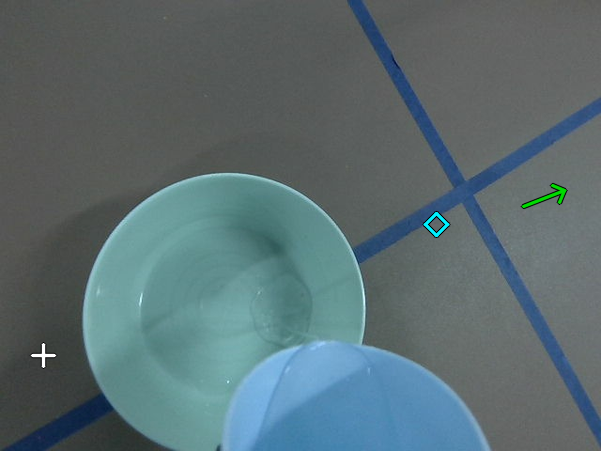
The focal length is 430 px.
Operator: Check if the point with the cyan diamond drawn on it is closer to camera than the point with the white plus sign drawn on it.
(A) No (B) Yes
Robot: (A) No
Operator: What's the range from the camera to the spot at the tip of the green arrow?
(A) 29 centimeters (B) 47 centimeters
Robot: (A) 29 centimeters
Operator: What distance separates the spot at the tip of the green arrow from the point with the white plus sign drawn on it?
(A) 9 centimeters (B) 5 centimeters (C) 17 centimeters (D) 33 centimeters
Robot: (D) 33 centimeters
